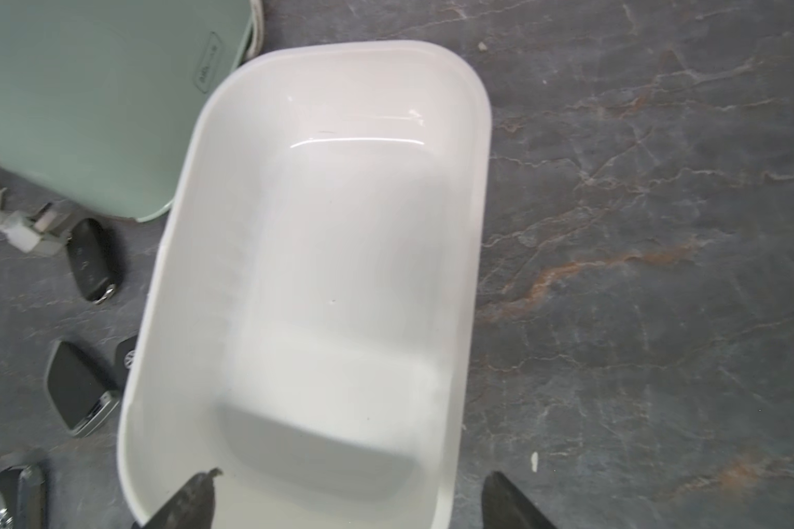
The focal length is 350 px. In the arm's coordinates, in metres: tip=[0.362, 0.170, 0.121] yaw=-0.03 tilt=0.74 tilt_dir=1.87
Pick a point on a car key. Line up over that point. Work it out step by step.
Car key: pixel (91, 249)
Where the gripper would land: (405, 423)
Error right in the picture ≈ -0.243 m
Error up in the picture ≈ 0.113 m
Picture right, in the arm's axes = (cos(yaw), sin(yaw)) = (cos(-0.03), sin(-0.03)) = (1.000, -0.030)
Picture up, in the arm's axes = (-sin(yaw), cos(yaw)) = (0.030, 1.000)
Move = error right · picture right + error up · picture up = -0.243 · (1.000, -0.030) + 0.113 · (0.030, 1.000) = (-0.240, 0.120) m
Goal = tip + move = (0.362, 0.170) + (-0.240, 0.120) = (0.122, 0.290) m
Length of the move = √((-0.240)² + 0.120²) = 0.268 m
Lined up already (within 0.02 m)? 0.268 ≥ 0.02, so no
